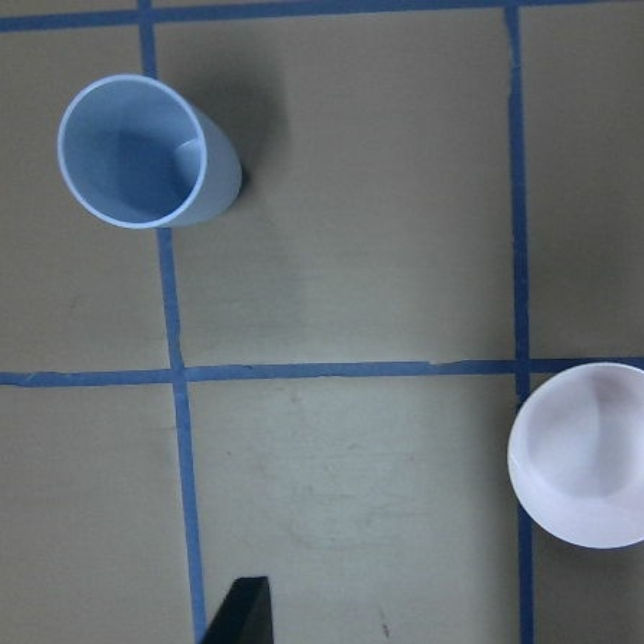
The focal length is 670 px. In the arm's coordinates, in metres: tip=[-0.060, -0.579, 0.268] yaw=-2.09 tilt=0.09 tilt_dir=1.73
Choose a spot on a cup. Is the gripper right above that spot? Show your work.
Cup: pixel (147, 162)
Spot straight below the gripper: (467, 373)
Error right in the image ≈ -0.185 m
Error up in the image ≈ 0.129 m
Image right, in the arm's axes = (cos(yaw), sin(yaw)) = (cos(-2.09), sin(-2.09)) = (-0.496, -0.868)
Image up, in the arm's axes = (-sin(yaw), cos(yaw)) = (0.868, -0.496)
Move = error right * image right + error up * image up = -0.185 * (-0.496, -0.868) + 0.129 * (0.868, -0.496) = (0.204, 0.097) m
Target = tip + move = (-0.060, -0.579) + (0.204, 0.097) = (0.144, -0.482) m
Length of the move = sqrt(0.204^2 + 0.097^2) = 0.226 m
Lined up (within 0.02 m)? 0.226 >= 0.02, so no
